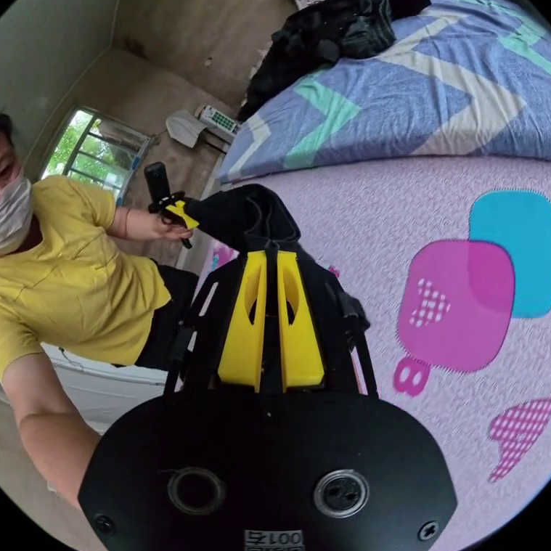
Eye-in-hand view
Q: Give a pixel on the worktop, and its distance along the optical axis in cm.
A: no worktop visible
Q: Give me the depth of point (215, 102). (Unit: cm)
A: 236 centimetres
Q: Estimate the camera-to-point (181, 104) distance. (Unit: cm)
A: 215 centimetres
